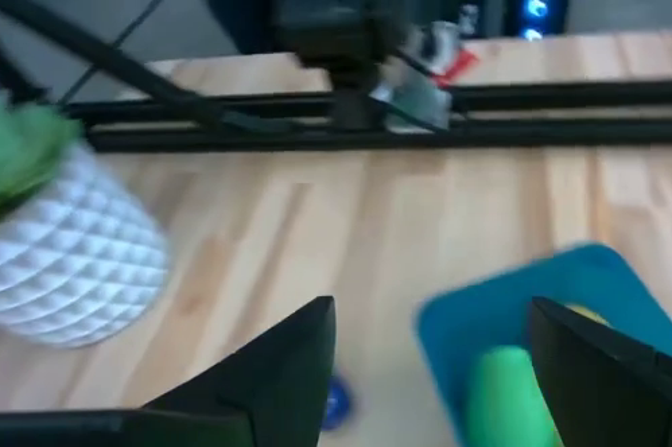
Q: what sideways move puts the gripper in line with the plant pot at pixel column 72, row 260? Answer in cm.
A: Left 23.3 cm
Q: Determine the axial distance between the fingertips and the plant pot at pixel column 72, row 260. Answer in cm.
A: 17.5 cm
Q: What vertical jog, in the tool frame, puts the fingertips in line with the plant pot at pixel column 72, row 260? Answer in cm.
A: Down 6.0 cm
